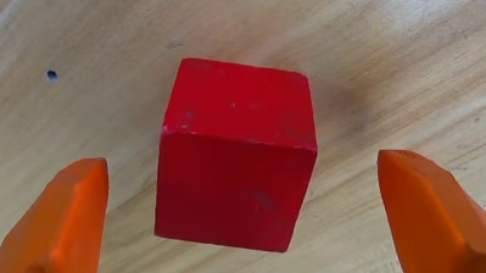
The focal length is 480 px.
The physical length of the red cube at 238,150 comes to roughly 5 cm.
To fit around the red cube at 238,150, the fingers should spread 4 cm.
